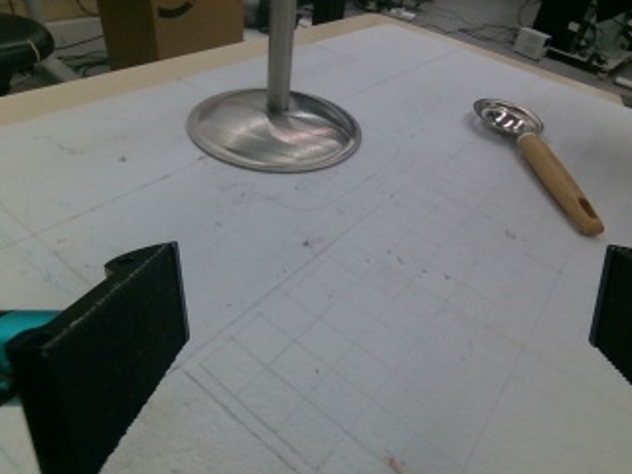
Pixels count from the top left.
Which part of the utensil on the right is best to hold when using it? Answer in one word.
Handle

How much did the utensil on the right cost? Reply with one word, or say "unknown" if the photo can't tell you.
Unknown

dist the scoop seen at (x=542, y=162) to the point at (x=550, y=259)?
11.6 cm

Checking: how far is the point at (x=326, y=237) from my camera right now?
28.5 cm

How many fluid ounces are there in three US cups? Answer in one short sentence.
Three US cups hold 24 US fluid ounces.

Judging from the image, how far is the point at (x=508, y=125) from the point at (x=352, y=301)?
30.4 cm

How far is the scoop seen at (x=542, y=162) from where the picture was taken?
36.8 cm

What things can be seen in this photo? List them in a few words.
Utensil, metal stand, gripper jaws, table, cardboard box, cables

